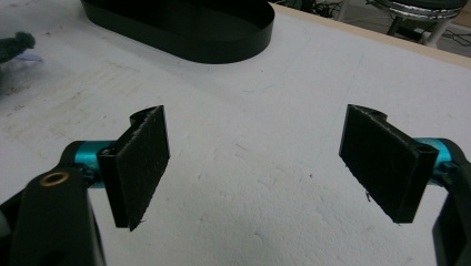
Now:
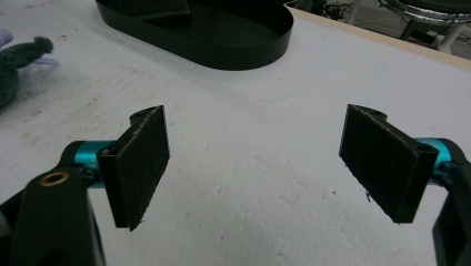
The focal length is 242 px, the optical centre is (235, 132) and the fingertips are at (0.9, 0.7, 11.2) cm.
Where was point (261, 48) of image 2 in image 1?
[243, 41]
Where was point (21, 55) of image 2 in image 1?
[3, 50]
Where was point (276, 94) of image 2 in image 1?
[257, 86]
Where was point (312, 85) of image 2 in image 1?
[293, 77]
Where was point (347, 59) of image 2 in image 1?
[327, 51]
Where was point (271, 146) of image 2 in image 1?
[251, 134]
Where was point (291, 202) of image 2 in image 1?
[269, 185]
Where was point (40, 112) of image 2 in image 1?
[24, 106]
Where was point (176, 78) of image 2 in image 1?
[159, 72]
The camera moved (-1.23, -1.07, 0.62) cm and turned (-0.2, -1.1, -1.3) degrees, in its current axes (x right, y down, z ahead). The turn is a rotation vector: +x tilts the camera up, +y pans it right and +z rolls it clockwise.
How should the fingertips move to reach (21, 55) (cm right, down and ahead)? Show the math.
In image 1: (3, 50)
Lens distortion: small
Corrected for the turn = (3, 50) rotated by (0.2, 1.1, 1.3) degrees = (13, 45)
Shift in y = 45 - 55 = -10 px
Pixels from centre = 45 - 132 = -87 px
Depth = (focal length · move down - pixels from centre · move ahead) / shift = (242 · (-1.07) - (-87) · 0.62) / (-10) = (-258.94 - (-53.94)) / (-10) = -205 / (-10) = 20.5 cm
Right of the camera = (x - centre x) · depth / focal length = (21 - 235) · 20.5 / 242 = -18.1 cm
Down from the camera = (y - centre y) · depth / focal length = (55 - 132) · 20.5 / 242 = -6.5 cm
From the fingertips = (right, down, depth) - fingertips = (-18.1, -6.5, 20.5) - (0.9, 0.7, 11.2) = (-19.0, -7.2, 9.3) cm
Between the fingers? no
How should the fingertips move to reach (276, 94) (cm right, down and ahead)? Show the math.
In image 1: (257, 86)
Lens distortion: small
Corrected for the turn = (257, 86) rotated by (0.2, 1.1, 1.3) degrees = (263, 86)
Shift in x = 263 - 276 = -13 px
Pixels from centre = 263 - 235 = 28 px
Depth = (focal length · move right - pixels from centre · move ahead) / shift = (242 · (-1.23) - 28 · 0.62) / (-13) = (-297.66 - 17.36) / (-13) = -315.02 / (-13) = 24.2 cm
Right of the camera = (x - centre x) · depth / focal length = (276 - 235) · 24.2 / 242 = 4.1 cm
Down from the camera = (y - centre y) · depth / focal length = (94 - 132) · 24.2 / 242 = -3.8 cm
From the fingertips = (right, down, depth) - fingertips = (4.1, -3.8, 24.2) - (0.9, 0.7, 11.2) = (3.2, -4.5, 13.0) cm
Between the fingers? no
